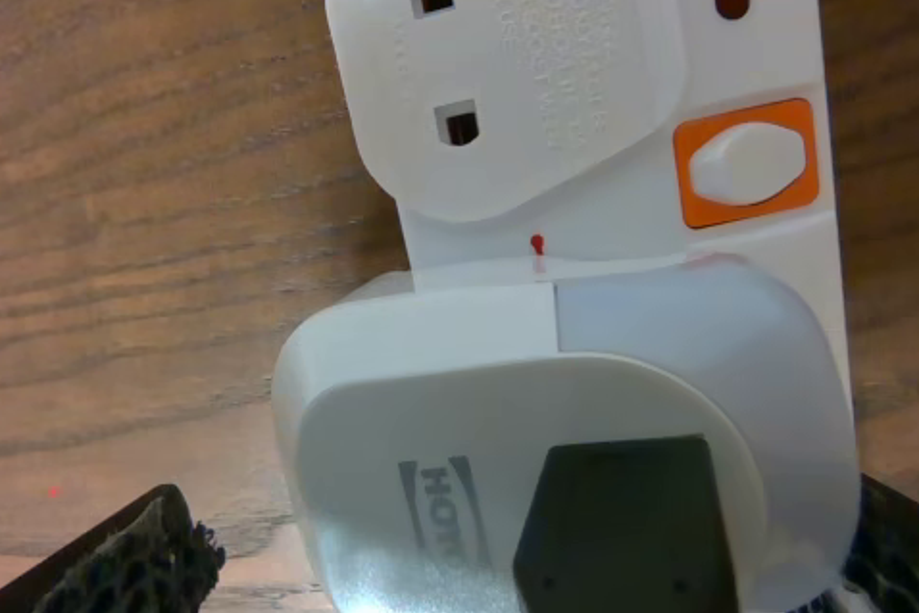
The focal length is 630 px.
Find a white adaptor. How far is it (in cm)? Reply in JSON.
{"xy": [585, 91], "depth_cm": 8.6}
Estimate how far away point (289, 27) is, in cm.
12.1
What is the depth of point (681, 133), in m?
0.087
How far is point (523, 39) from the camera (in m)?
0.086
